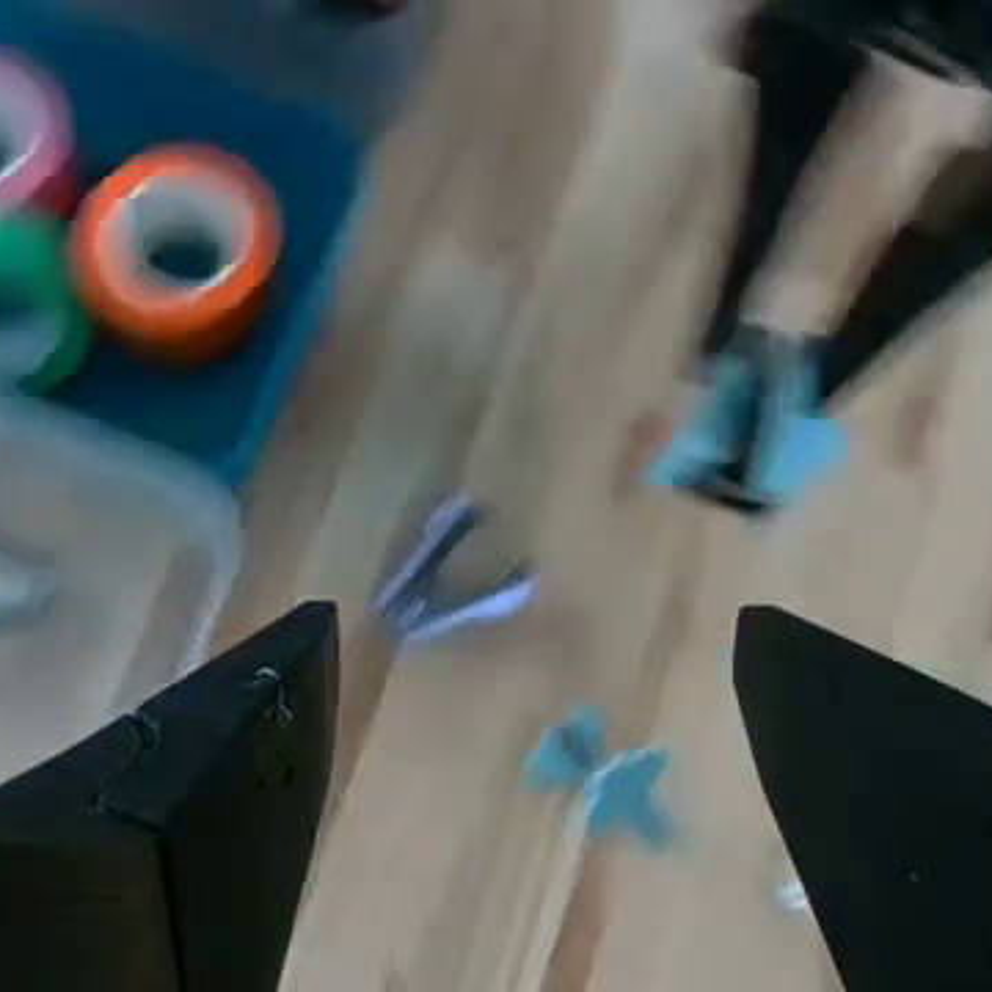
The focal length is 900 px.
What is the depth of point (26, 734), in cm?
30.7
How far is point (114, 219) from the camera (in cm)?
28.8
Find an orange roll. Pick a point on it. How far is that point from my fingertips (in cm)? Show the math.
Where the fingertips would meet: pixel (541, 659), depth ≈ 11.0 cm
Orange roll: pixel (180, 219), depth ≈ 29.7 cm
Forward = object depth - fingertip depth = 29.7 - 11.0 = 18.7 cm
Right of the fingertips ≈ -10.3 cm
Down from the fingertips ≈ -11.4 cm
Straight-line distance = √(forward² + right² + down²) = √(18.7² + (-10.3)² + (-11.4)²) = 24.2 cm
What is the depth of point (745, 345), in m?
0.197
